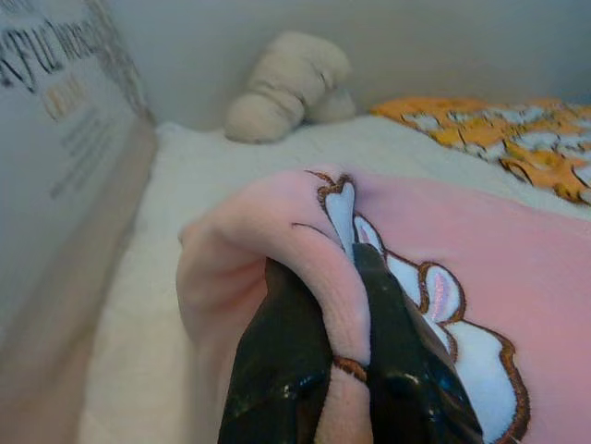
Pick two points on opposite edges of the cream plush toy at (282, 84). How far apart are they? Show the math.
Actual span ≈ 24.3 cm
Endpoints: (270, 43), (295, 126)
Apparent span = √((295 - 270)² + (126 - 43)²) = 87 px
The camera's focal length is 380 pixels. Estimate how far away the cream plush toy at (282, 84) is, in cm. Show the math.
Depth = focal length · actual span / apparent span = 380 · 24.3 / 87 = 106.1 cm
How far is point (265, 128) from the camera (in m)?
1.021
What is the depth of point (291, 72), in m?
1.056
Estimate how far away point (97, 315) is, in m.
0.446
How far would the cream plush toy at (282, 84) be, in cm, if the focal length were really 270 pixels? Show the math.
Depth = focal length · actual span / apparent span = 270 · 24.3 / 87 = 75.4 cm
